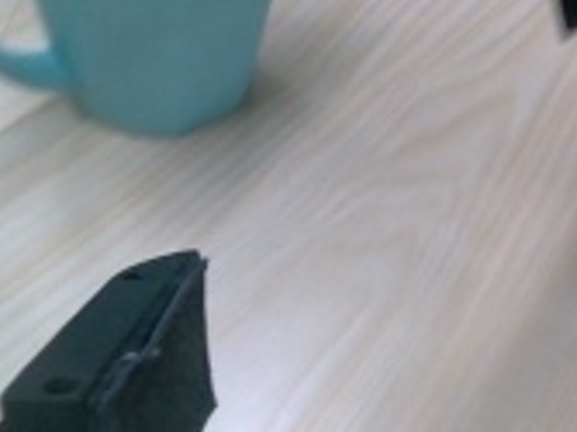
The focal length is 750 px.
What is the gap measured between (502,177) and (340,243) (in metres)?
0.079

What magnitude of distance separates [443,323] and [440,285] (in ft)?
0.050

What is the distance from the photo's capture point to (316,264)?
25.7 cm

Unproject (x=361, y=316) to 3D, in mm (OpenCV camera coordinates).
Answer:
(25, 33, 247)

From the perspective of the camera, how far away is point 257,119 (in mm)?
295

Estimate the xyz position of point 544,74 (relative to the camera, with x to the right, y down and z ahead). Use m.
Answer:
(0.119, -0.066, 0.341)

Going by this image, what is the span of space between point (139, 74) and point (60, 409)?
19.6 cm

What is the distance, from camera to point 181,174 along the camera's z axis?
0.273 m

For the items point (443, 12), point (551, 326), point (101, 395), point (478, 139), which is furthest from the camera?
point (443, 12)

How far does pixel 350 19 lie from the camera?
0.342m

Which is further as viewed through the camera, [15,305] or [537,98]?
[537,98]

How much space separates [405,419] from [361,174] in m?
0.099

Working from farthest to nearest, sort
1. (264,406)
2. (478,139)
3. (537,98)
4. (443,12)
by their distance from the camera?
(443,12) → (537,98) → (478,139) → (264,406)

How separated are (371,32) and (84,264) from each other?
0.552ft

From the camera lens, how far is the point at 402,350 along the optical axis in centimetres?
24.1

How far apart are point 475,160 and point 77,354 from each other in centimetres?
24.6

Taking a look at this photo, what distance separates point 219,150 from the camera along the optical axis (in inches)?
11.15

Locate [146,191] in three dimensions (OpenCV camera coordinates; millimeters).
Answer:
(-48, -8, 267)

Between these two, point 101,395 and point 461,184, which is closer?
point 101,395

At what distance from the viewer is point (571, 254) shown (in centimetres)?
27.7

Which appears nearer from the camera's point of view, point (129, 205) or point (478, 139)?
point (129, 205)

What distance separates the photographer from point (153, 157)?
0.908 feet

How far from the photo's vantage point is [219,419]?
0.220 metres
